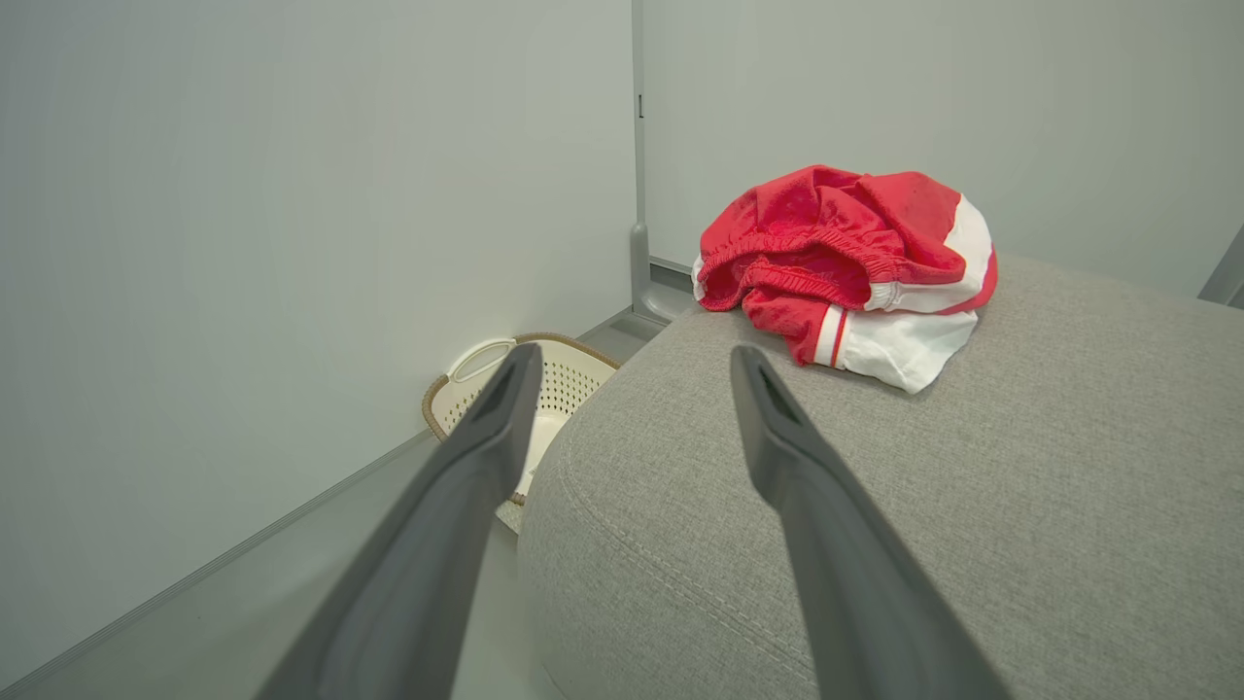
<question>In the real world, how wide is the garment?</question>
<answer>Approx. 8.3 inches.</answer>
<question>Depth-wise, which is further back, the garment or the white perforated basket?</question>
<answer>The white perforated basket.</answer>
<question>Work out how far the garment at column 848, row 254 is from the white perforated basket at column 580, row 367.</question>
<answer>Approx. 18.8 inches.</answer>
